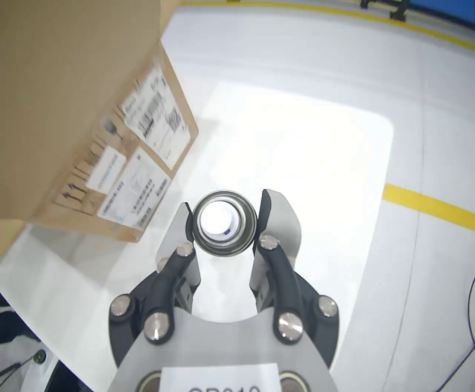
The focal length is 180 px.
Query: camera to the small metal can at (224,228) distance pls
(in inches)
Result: Close to 3.9 in.
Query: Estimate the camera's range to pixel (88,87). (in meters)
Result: The camera is 0.144 m from pixel (88,87).
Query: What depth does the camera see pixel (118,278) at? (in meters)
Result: 0.287 m.
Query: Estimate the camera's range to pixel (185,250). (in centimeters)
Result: About 9.1 cm.
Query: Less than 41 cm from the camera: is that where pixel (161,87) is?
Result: Yes.
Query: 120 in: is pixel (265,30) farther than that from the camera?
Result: No.
